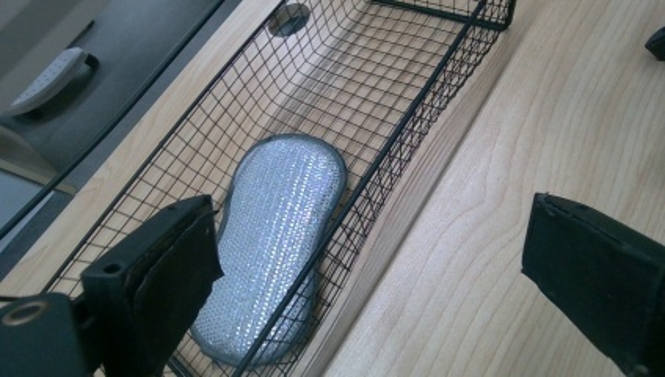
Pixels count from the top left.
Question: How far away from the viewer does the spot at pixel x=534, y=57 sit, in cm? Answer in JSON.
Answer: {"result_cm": 26.5}

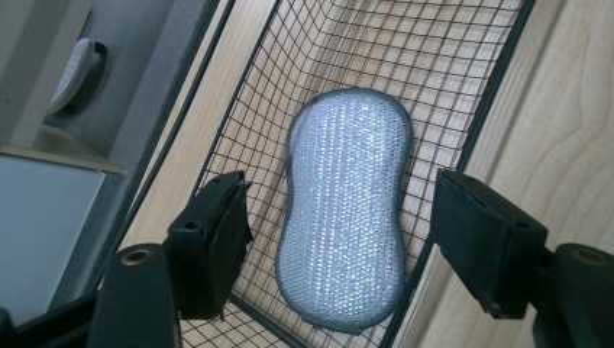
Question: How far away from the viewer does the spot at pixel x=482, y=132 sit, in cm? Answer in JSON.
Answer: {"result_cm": 21.2}

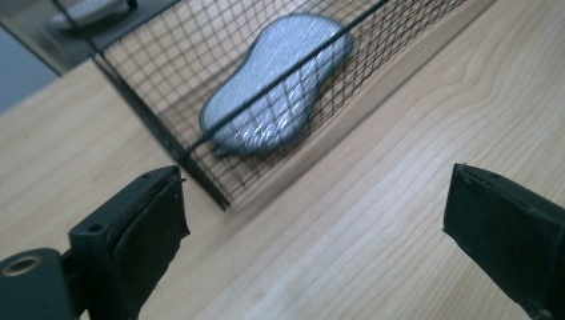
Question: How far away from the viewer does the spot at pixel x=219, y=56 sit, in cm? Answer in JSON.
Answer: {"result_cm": 31.7}

